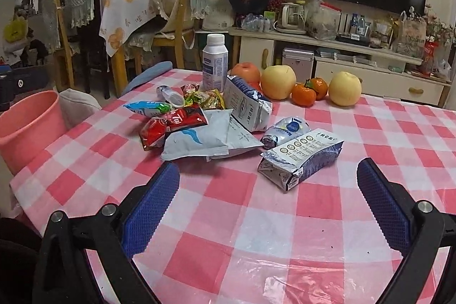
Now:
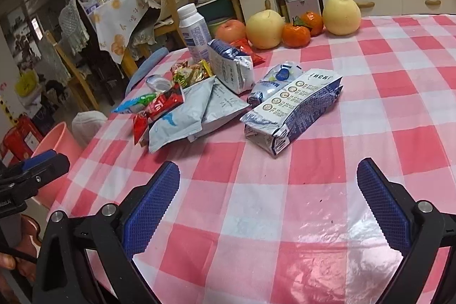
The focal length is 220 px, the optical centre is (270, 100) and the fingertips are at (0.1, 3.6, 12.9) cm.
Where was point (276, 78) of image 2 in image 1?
[287, 128]
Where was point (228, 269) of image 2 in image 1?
[241, 279]
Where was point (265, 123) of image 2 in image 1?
[285, 163]
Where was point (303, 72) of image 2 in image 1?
[311, 129]
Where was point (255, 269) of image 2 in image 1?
[267, 280]
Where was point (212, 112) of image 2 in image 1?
[231, 141]
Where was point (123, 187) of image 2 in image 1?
[120, 184]
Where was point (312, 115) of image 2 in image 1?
[317, 165]
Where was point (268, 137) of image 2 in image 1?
[285, 174]
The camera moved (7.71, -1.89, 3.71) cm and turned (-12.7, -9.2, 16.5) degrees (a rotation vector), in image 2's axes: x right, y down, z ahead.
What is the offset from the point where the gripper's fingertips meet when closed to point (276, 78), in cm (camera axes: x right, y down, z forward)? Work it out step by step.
Match in image 1: (287, 128)
Lens distortion: small
Corrected for the turn = (287, 128) rotated by (12.7, 9.2, -16.5) degrees = (323, 68)
Shift in x = 323 - 276 = 47 px
Pixels from centre = 323 - 270 = 53 px
Depth = (focal length * move right - pixels from centre * move ahead) / shift = (220 * 7.71 - 53 * 3.71) / 47 = (1696.2 - 196.63) / 47 = 1499.57 / 47 = 31.9 cm
Right of the camera = (x - centre x) * depth / focal length = (276 - 270) * 31.9 / 220 = 0.9 cm
Down from the camera = (y - centre y) * depth / focal length = (78 - 100) * 31.9 / 220 = -3.2 cm
From the fingertips = (right, down, depth) - fingertips = (0.9, -3.2, 31.9) - (0.1, 3.6, 12.9) = (0.8, -6.8, 19.0) cm
Would the fingertips close on that exact spot? no
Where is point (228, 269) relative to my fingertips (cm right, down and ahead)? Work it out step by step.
Match in image 1: (241, 279)
Lens distortion: too large to triangulate
Depth by eye ≈ 14.0 cm
Right of the camera ≈ -3.5 cm
Down from the camera ≈ 14.0 cm
From the fingertips = (right, down, depth) - fingertips = (-3.5, 14.0, 14.0) - (0.1, 3.6, 12.9) = (-3.6, 10.4, 1.1) cm
Would the fingertips close on that exact spot? no
